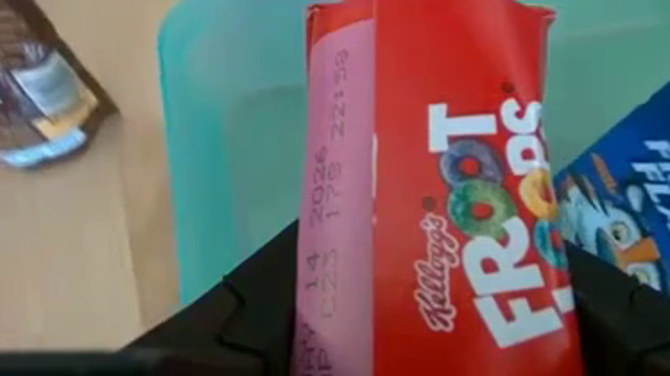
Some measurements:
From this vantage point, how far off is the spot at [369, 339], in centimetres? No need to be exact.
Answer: It's roughly 6 cm from the lens.
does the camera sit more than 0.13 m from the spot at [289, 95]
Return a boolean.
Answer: True
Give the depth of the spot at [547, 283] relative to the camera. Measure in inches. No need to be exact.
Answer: I'd estimate 3 in.
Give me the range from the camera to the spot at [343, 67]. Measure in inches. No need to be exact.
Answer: It's roughly 3 in from the lens.
